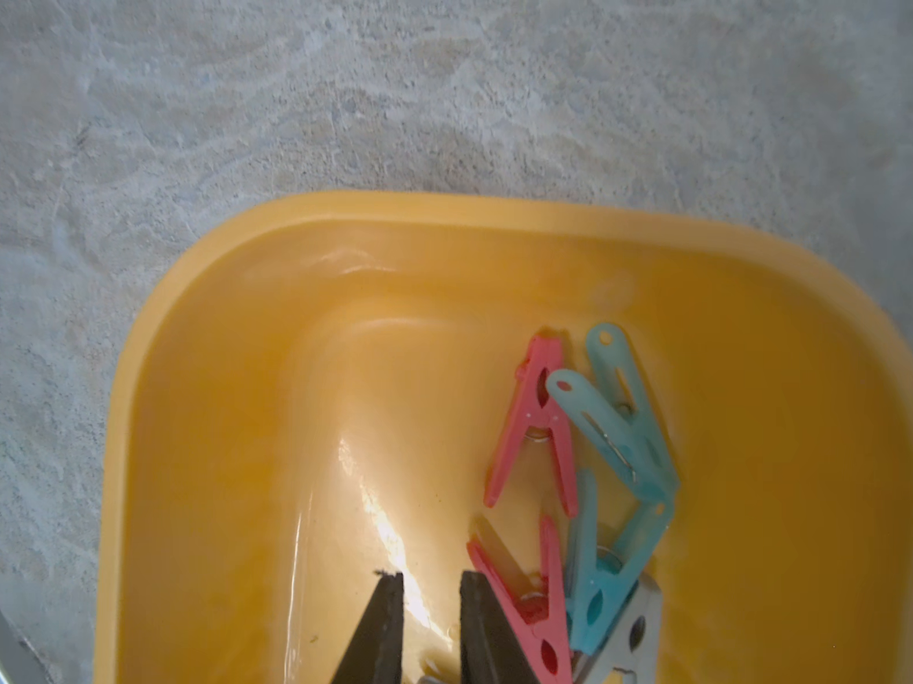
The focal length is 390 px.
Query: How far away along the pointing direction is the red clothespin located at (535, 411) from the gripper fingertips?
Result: 45mm.
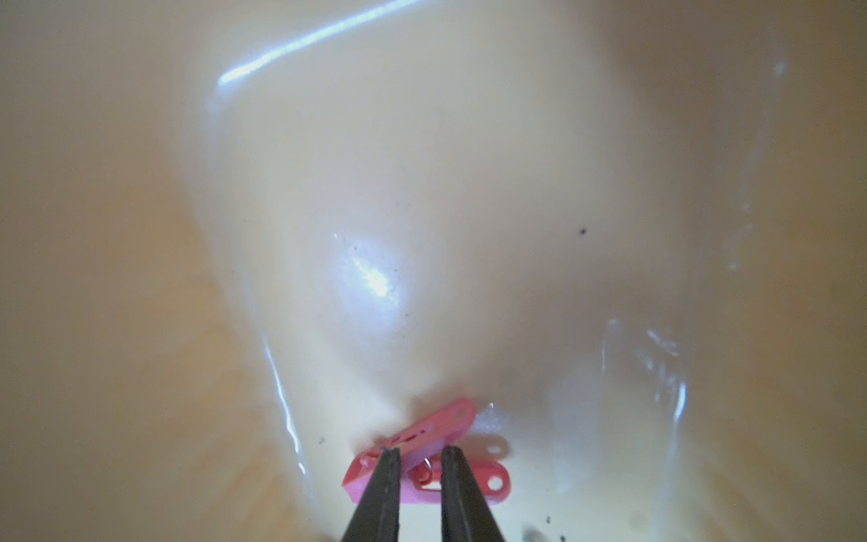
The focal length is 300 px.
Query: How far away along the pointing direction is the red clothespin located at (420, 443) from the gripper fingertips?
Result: 7mm.
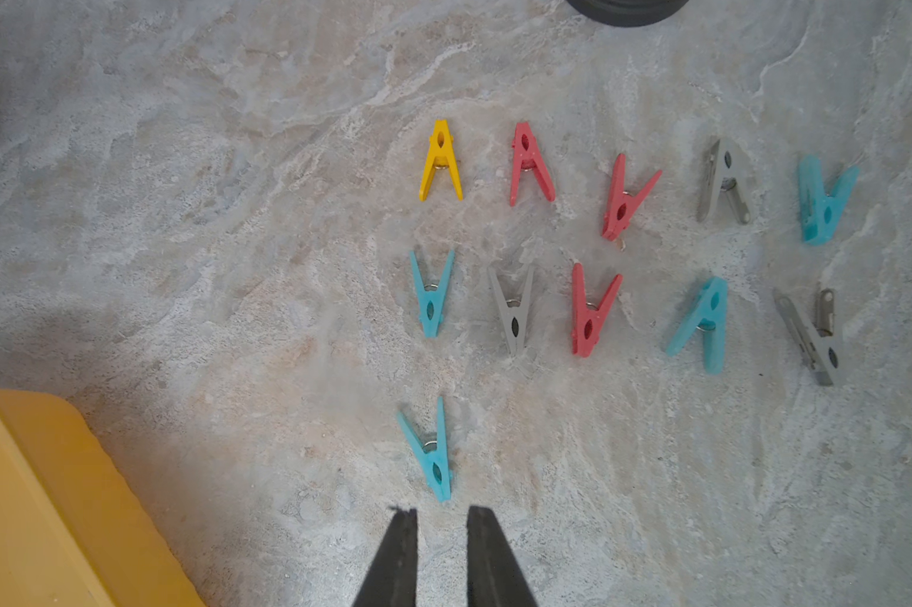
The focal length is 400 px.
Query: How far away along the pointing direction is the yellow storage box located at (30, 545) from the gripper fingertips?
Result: 95mm.
